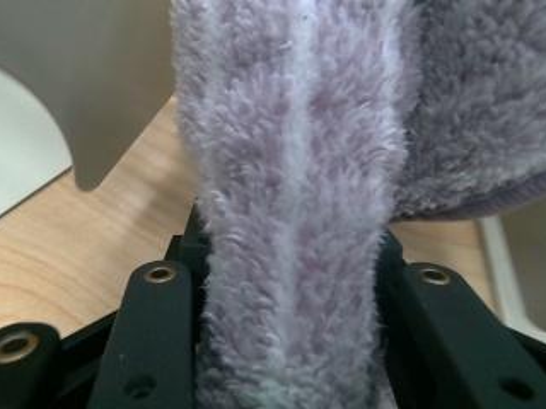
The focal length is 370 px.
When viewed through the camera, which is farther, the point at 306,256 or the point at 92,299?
the point at 92,299

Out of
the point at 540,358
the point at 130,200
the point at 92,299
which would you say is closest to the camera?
the point at 540,358

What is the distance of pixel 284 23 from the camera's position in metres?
0.066

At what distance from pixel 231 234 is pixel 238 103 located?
0.081 ft

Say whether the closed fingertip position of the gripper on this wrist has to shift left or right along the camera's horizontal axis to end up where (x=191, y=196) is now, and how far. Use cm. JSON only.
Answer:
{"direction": "left", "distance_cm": 3.1}

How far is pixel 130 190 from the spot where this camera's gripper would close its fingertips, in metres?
0.059

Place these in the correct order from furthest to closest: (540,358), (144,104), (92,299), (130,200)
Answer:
1. (144,104)
2. (130,200)
3. (92,299)
4. (540,358)

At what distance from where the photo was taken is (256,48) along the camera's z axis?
68 mm

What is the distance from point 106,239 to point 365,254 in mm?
91

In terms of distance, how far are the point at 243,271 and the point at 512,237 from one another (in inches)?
5.08

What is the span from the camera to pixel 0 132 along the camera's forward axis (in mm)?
140

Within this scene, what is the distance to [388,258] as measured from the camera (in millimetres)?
81

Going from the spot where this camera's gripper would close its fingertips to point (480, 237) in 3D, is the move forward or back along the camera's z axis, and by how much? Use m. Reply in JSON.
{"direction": "forward", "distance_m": 0.037}

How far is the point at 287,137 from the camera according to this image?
68mm

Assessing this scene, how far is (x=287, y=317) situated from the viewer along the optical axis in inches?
2.59

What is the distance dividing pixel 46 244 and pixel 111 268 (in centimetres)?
2.4

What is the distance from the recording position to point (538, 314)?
13.4 cm

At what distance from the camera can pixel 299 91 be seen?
2.67 inches

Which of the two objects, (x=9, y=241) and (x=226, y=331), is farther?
(x=9, y=241)

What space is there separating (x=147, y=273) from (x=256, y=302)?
0.023m

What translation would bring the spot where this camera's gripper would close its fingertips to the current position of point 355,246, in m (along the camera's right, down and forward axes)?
(0.015, 0.001, -0.043)

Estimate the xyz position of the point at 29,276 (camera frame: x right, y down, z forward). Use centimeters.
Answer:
(-7.8, 2.3, 11.2)

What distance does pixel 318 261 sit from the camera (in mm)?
67

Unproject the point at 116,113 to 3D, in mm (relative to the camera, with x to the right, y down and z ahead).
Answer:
(-67, -39, 154)

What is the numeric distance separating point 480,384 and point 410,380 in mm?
20

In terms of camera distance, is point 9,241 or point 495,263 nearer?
point 9,241

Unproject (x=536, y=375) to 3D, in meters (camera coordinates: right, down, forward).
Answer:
(0.035, 0.023, 0.052)
